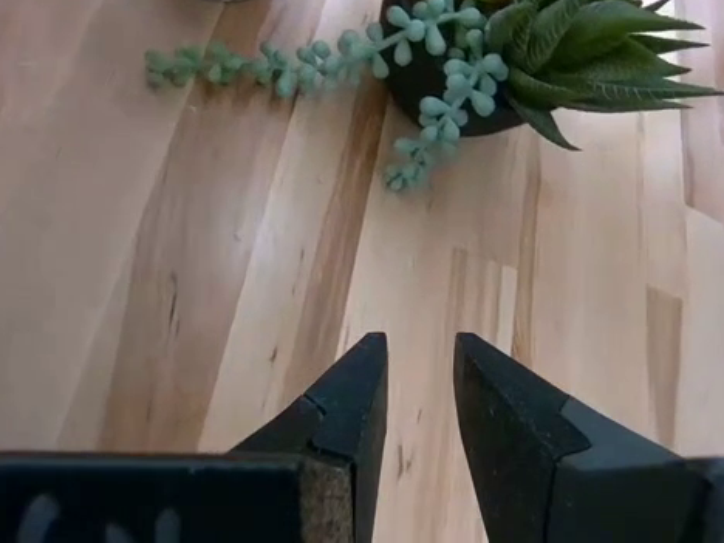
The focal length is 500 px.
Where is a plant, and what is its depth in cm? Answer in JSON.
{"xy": [568, 34], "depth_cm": 17.9}
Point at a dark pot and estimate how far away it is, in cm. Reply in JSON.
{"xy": [416, 81], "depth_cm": 21.8}
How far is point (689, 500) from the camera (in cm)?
3.9
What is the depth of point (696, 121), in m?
0.370
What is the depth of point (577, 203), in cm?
29.3
